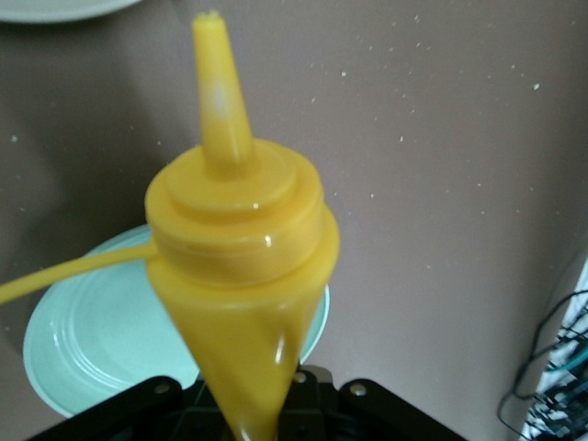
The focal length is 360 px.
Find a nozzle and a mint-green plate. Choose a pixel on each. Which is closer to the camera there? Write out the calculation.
Nozzle: at (227, 140), depth ≈ 18.7 cm
Mint-green plate: at (101, 335), depth ≈ 24.1 cm
Depths: 18.7 < 24.1
Answer: nozzle
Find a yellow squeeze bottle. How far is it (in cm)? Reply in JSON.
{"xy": [245, 239], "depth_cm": 14.4}
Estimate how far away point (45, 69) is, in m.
0.16
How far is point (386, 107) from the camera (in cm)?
24.2
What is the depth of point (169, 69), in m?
0.18
